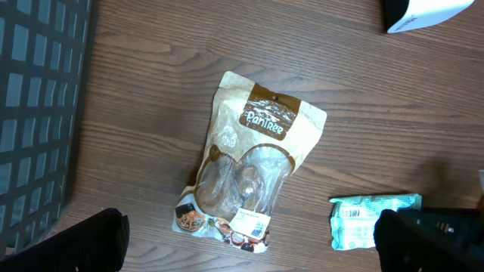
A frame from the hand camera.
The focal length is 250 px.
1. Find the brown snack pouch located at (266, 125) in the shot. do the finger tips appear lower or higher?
The finger tips are lower in the shot.
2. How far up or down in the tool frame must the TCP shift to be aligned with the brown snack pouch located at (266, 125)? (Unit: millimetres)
You'd move 60 millimetres down.
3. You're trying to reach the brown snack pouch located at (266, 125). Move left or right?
right
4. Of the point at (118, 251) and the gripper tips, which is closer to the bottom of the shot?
The point at (118, 251) is nearer the bottom of the shot than the gripper tips.
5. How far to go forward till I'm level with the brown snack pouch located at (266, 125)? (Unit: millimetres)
235 millimetres along the approach axis.
